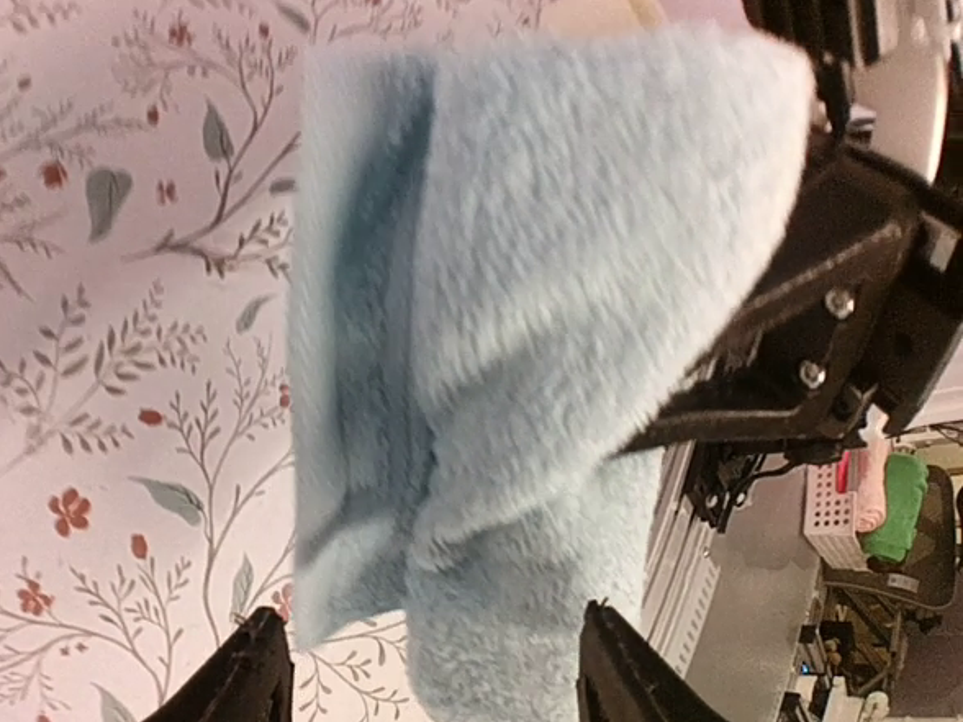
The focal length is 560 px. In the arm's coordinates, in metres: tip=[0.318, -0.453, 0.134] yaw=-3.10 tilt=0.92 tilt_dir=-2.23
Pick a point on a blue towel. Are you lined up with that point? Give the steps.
Blue towel: pixel (539, 221)
Going straight down, the gripper lands at: (210, 543)
Offset right in the image: about -0.013 m, after correcting for the viewing angle (in raw pixels, the point is right of the landing spot)
Offset up in the image: about 0.063 m
Image right, in the arm's axes = (cos(yaw), sin(yaw)) = (cos(-3.10), sin(-3.10)) = (-0.999, -0.042)
Image up, in the arm's axes = (-sin(yaw), cos(yaw)) = (0.042, -0.999)
Move = offset right * image right + offset up * image up = -0.013 * (-0.999, -0.042) + 0.063 * (0.042, -0.999) = (0.016, -0.062) m
Goal = tip + move = (0.318, -0.453) + (0.016, -0.062) = (0.334, -0.515) m
Length of the move = sqrt(0.016^2 + (-0.062)^2) = 0.064 m
Lined up (within 0.02 m)? 0.064 >= 0.02, so no
